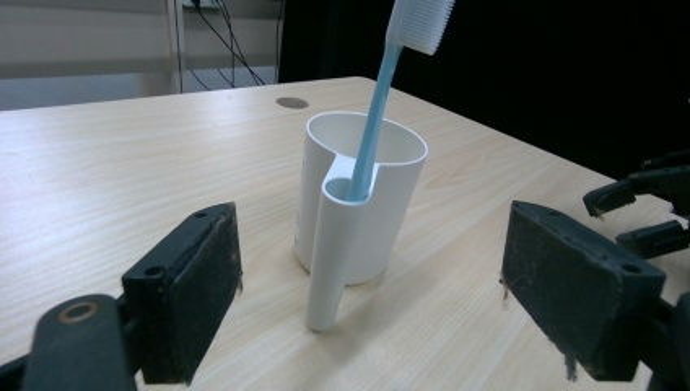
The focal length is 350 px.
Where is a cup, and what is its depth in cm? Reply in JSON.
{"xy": [345, 230], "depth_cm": 15.7}
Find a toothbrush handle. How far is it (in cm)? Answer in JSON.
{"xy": [363, 173], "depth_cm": 14.6}
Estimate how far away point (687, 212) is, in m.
0.293
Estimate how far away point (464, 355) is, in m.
0.211
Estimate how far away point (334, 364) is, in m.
0.192
